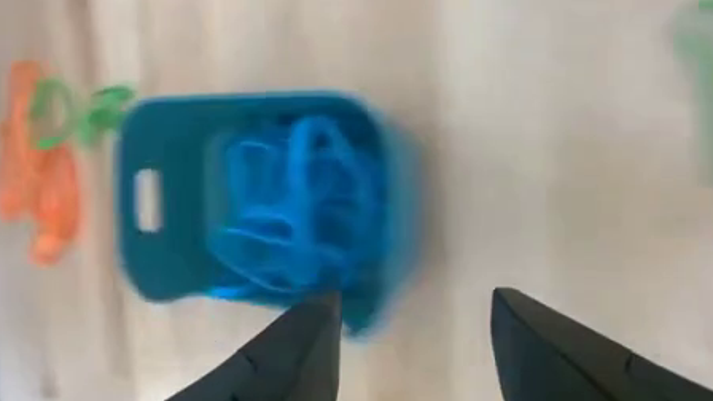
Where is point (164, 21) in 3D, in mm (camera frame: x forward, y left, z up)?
(324, 118, 110)

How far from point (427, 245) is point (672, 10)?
14.5cm

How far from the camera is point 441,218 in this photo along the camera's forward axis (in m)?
0.256

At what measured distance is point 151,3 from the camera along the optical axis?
1.074ft

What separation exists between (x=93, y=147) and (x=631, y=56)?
33.2 cm

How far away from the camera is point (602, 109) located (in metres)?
0.221

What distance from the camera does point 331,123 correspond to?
0.230 m

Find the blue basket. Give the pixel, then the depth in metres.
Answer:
[263,194], 0.260 metres

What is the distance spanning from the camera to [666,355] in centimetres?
21.6

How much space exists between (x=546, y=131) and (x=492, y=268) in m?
0.069

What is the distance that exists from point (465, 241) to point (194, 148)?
160 millimetres

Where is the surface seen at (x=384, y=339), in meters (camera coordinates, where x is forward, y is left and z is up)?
(0.275, -0.015, -0.075)

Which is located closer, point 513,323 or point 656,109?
point 513,323

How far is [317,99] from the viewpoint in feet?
0.701

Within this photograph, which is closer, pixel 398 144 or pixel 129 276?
pixel 398 144

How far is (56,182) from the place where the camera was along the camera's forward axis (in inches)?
14.89

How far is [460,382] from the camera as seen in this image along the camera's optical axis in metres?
0.258

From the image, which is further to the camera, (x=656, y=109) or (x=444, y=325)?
(x=444, y=325)
